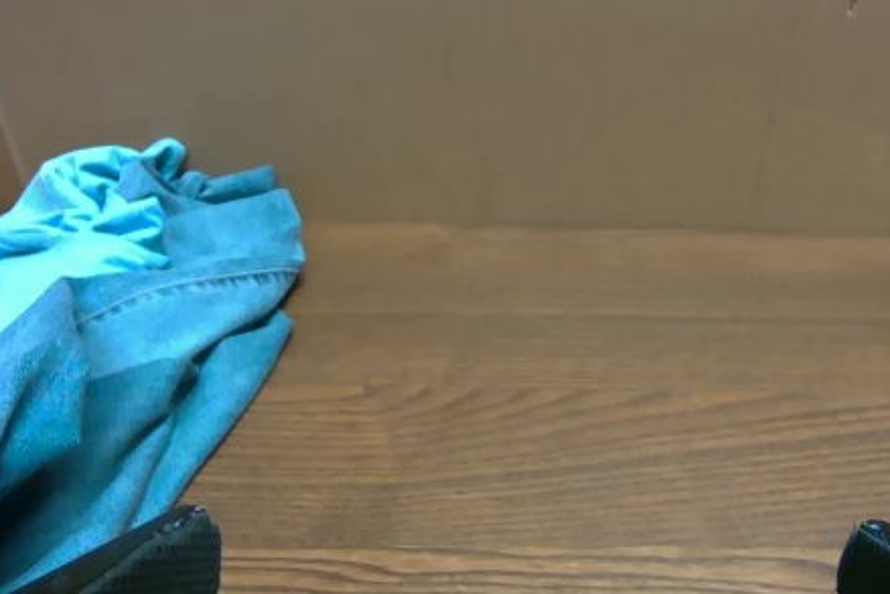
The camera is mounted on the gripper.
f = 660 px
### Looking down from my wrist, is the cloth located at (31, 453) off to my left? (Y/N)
Y

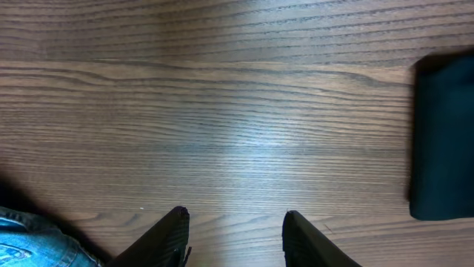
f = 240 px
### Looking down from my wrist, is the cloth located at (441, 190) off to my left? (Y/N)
N

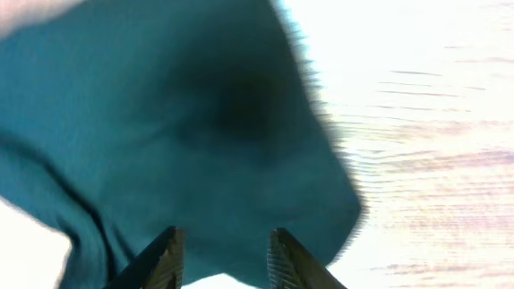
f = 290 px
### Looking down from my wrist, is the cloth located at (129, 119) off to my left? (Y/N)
Y

